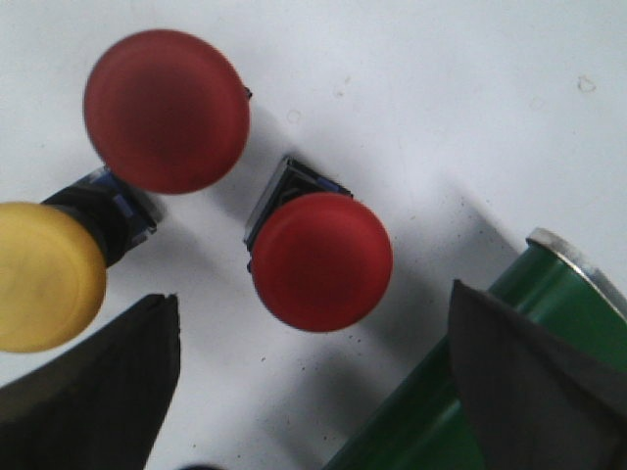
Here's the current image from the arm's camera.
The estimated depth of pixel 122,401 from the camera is 87 mm.
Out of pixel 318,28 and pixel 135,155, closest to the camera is pixel 135,155.
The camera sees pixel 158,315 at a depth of 105 mm.
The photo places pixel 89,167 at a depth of 185 mm.
